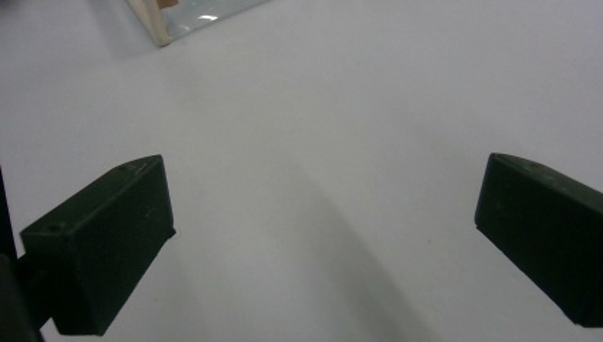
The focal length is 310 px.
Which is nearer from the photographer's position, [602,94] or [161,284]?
[161,284]

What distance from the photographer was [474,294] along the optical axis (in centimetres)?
14.7

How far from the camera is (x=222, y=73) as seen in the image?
23.9 cm

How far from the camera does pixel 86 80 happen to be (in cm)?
24.9

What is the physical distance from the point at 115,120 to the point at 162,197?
0.578 ft

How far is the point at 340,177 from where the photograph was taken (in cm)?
18.4

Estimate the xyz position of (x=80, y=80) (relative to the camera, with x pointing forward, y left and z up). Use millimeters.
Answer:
(249, 179, 73)

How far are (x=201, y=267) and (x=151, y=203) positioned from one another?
9.7 cm

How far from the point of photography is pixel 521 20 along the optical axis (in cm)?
24.2

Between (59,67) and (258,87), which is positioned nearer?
(258,87)

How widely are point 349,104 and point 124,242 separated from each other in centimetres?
17.3

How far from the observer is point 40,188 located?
7.82 inches

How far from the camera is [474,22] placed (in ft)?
0.808

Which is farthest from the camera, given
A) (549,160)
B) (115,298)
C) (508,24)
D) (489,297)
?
(508,24)

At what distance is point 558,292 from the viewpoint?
0.224 ft

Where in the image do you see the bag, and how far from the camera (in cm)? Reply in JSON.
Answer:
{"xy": [159, 27], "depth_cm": 24.9}

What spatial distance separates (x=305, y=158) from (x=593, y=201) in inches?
5.61

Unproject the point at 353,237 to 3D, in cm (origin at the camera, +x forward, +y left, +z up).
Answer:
(16.5, -2.8, -3.6)
